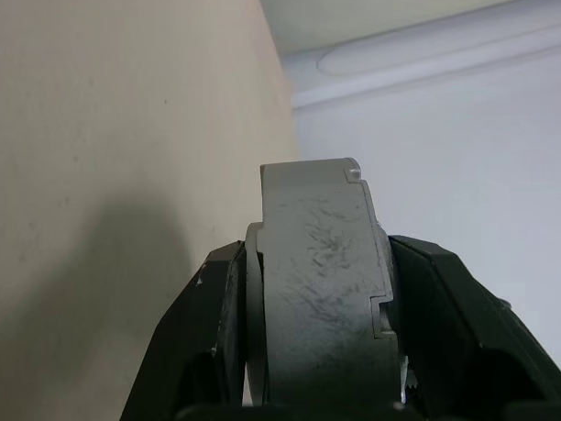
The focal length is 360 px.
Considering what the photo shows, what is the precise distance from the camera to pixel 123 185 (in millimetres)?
143

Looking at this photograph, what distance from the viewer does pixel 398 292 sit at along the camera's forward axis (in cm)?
8.2

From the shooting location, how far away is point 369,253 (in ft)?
0.264

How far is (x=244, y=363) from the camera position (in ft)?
0.258

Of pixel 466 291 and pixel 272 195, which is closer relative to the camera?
pixel 466 291

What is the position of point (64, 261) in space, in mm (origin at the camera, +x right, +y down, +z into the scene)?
(-62, 15, 104)

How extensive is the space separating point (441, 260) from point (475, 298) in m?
0.010

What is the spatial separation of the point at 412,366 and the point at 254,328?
0.035m

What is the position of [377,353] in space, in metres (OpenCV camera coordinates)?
(0.019, 0.029, 0.073)

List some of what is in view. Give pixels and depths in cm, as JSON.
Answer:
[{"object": "housing", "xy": [322, 292], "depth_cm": 7.8}]

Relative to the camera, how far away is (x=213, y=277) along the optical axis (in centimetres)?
7.6

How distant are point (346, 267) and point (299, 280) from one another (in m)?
0.011

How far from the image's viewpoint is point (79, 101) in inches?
5.03

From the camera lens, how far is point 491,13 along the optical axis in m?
0.886

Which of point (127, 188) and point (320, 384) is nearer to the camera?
point (320, 384)

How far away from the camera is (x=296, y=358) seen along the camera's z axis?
0.239ft

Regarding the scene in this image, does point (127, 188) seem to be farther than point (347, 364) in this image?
Yes

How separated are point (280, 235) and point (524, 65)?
1.015 meters
